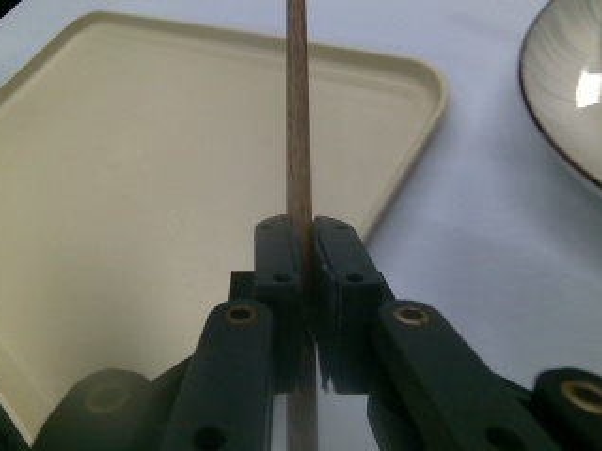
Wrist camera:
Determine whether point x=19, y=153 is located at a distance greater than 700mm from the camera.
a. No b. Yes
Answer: a
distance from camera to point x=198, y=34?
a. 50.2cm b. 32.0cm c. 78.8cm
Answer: b
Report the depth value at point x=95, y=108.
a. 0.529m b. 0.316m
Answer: b
